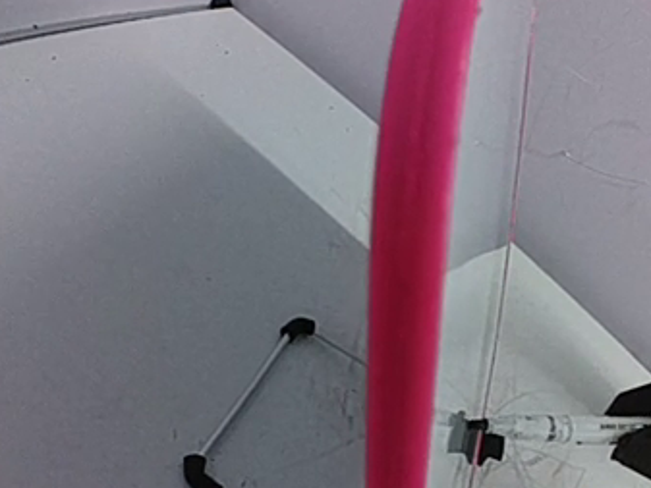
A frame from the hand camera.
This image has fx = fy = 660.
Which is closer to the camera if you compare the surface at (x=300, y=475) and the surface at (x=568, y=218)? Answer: Of the surface at (x=300, y=475) and the surface at (x=568, y=218), the one in front from the camera's view is the surface at (x=300, y=475).
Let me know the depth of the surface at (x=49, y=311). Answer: The depth of the surface at (x=49, y=311) is 0.344 metres.
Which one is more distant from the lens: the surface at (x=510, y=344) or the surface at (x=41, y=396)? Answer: Between the surface at (x=510, y=344) and the surface at (x=41, y=396), the more distant from the lens is the surface at (x=510, y=344).
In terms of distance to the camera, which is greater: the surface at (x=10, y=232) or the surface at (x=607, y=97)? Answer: Between the surface at (x=10, y=232) and the surface at (x=607, y=97), the object deeper in the scene is the surface at (x=607, y=97).
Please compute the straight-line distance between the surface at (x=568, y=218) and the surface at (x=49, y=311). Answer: In the real scene, the surface at (x=568, y=218) and the surface at (x=49, y=311) are separated by 0.571 metres, point to point.
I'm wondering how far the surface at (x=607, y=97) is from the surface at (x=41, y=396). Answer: The surface at (x=607, y=97) lies at a distance from the surface at (x=41, y=396) of about 0.609 metres.
